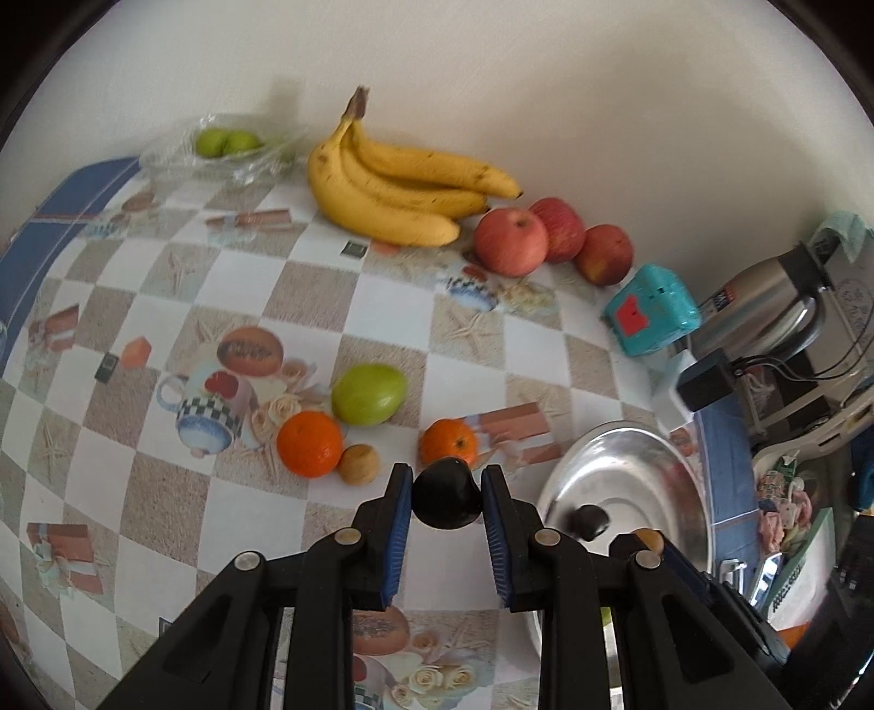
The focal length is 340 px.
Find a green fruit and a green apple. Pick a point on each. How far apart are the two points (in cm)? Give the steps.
Green fruit: pixel (371, 390), depth ≈ 19.6 cm
Green apple: pixel (241, 141), depth ≈ 26.5 cm
Difference across the image ≈ 35.2 cm
Depth difference = 26.5 − 19.6 = 6.9 cm
Straight-line distance = √(difference across the image² + depth difference²) = √(35.2² + 6.9²) = 35.9 cm
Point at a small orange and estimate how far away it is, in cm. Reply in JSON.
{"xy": [311, 437], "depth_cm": 17.4}
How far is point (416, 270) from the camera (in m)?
0.29
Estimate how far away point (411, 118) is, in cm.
29.8
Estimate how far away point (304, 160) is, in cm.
32.8
